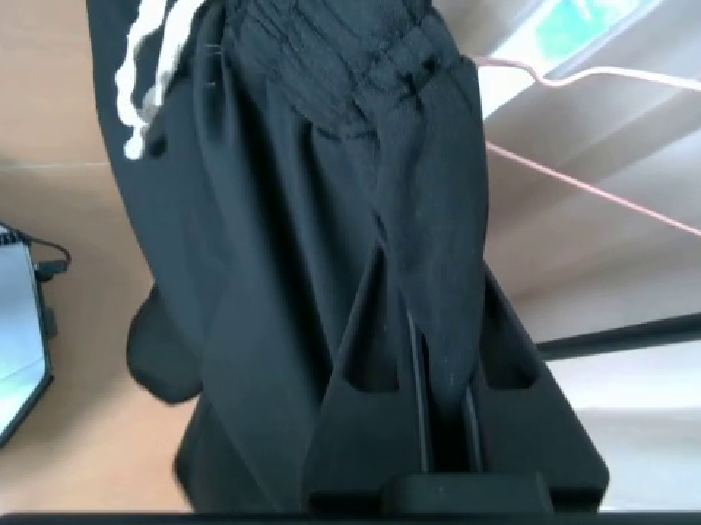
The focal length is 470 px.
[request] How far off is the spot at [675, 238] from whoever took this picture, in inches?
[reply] 20.8
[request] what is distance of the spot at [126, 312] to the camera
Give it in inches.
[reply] 41.7
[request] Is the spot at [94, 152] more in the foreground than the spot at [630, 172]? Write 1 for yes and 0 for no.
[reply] 0
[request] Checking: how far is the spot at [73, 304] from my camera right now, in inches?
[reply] 40.1
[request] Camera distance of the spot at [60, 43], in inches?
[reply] 45.8
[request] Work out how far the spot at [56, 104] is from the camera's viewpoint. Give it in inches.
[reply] 44.2
